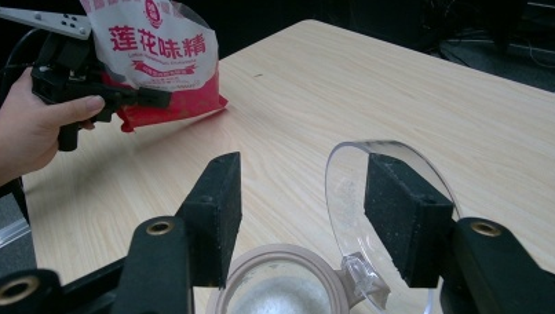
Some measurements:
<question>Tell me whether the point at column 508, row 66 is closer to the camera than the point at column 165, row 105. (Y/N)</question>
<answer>N.</answer>
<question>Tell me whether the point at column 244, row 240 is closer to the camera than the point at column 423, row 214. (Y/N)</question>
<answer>N.</answer>
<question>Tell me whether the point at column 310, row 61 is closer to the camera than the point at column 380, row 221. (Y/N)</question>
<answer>N.</answer>
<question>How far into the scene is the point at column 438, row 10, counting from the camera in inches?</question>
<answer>63.6 inches.</answer>
